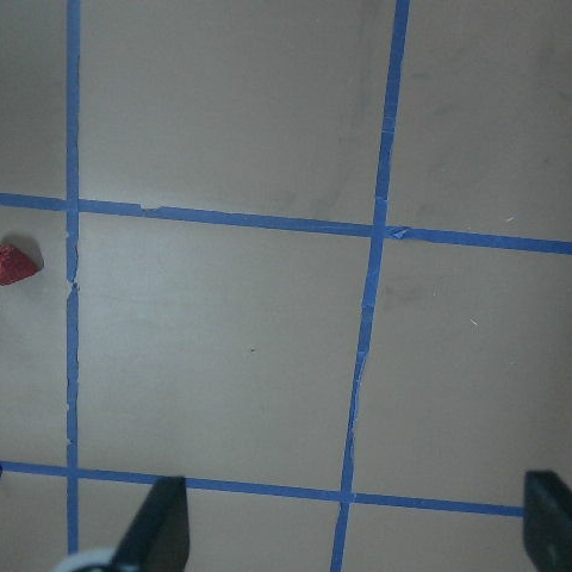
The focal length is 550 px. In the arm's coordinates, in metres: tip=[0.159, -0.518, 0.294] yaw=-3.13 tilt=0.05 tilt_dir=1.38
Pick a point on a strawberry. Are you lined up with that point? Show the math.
Strawberry: pixel (5, 265)
Spot straight below the gripper: (332, 302)
Gap right in the picture: about -0.249 m
Gap up in the picture: about 0.040 m
Picture right, in the arm's axes = (cos(yaw), sin(yaw)) = (cos(-3.13), sin(-3.13)) = (-1.000, -0.012)
Picture up, in the arm's axes = (-sin(yaw), cos(yaw)) = (0.012, -1.000)
Move = gap right * picture right + gap up * picture up = -0.249 * (-1.000, -0.012) + 0.040 * (0.012, -1.000) = (0.249, -0.037) m
New position = tip + move = (0.159, -0.518) + (0.249, -0.037) = (0.408, -0.555) m
Distance to move = sqrt(0.249^2 + (-0.037)^2) = 0.252 m
Lined up (within 0.02 m)? 0.252 >= 0.02, so no
